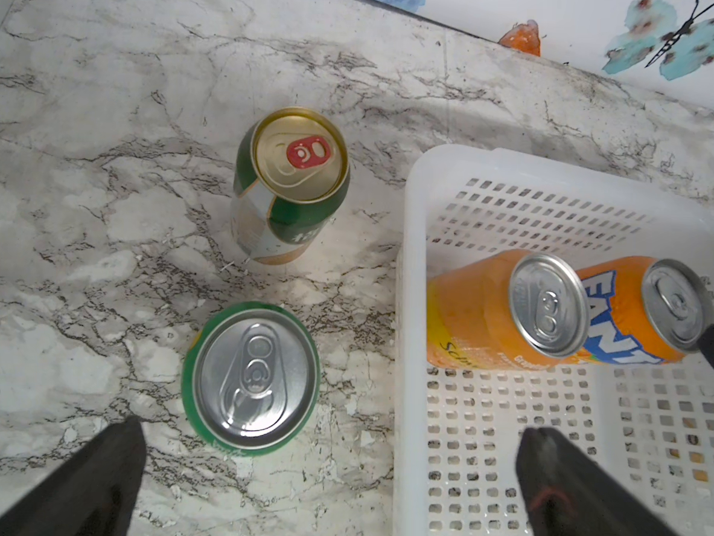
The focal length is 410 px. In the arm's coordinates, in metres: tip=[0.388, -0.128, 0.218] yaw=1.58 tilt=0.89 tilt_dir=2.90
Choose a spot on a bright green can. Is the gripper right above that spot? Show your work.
Bright green can: pixel (253, 359)
Where the gripper would land: (270, 421)
Offset right in the picture ≈ -0.009 m
Offset up in the picture ≈ 0.023 m
Picture right, in the arm's axes = (cos(yaw), sin(yaw)) = (cos(1.58), sin(1.58)) = (-0.009, 1.000)
Picture up, in the arm's axes = (-sin(yaw), cos(yaw)) = (-1.000, -0.009)
Move = offset right × picture right + offset up × picture up = -0.009 × (-0.009, 1.000) + 0.023 × (-1.000, -0.009) = (-0.023, -0.009) m
New position = tip + move = (0.388, -0.128) + (-0.023, -0.009) = (0.365, -0.137) m
Length of the move = √((-0.023)² + (-0.009)²) = 0.025 m
Lined up (within 0.02 m)? 0.025 ≥ 0.02, so no
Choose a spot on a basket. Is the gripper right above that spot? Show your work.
Basket: pixel (659, 425)
Where the gripper would land: (270, 421)
Offset right in the picture ≈ 0.302 m
Offset up in the picture ≈ -0.013 m
Picture right, in the arm's axes = (cos(yaw), sin(yaw)) = (cos(1.58), sin(1.58)) = (-0.009, 1.000)
Picture up, in the arm's axes = (-sin(yaw), cos(yaw)) = (-1.000, -0.009)
Move = offset right × picture right + offset up × picture up = 0.302 × (-0.009, 1.000) + (-0.013) × (-1.000, -0.009) = (0.010, 0.302) m
New position = tip + move = (0.388, -0.128) + (0.010, 0.302) = (0.398, 0.174) m
Length of the move = √(0.010² + 0.302²) = 0.302 m
Lined up (within 0.02 m)? 0.302 ≥ 0.02, so no
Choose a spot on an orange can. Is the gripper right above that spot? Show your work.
Orange can: pixel (507, 306)
Where the gripper would land: (270, 421)
Offset right in the picture ≈ 0.120 m
Offset up in the picture ≈ 0.049 m
Picture right, in the arm's axes = (cos(yaw), sin(yaw)) = (cos(1.58), sin(1.58)) = (-0.009, 1.000)
Picture up, in the arm's axes = (-sin(yaw), cos(yaw)) = (-1.000, -0.009)
Move = offset right × picture right + offset up × picture up = 0.120 × (-0.009, 1.000) + 0.049 × (-1.000, -0.009) = (-0.050, 0.120) m
New position = tip + move = (0.388, -0.128) + (-0.050, 0.120) = (0.338, -0.008) m
Length of the move = √((-0.050)² + 0.120²) = 0.130 m
Lined up (within 0.02 m)? 0.130 ≥ 0.02, so no
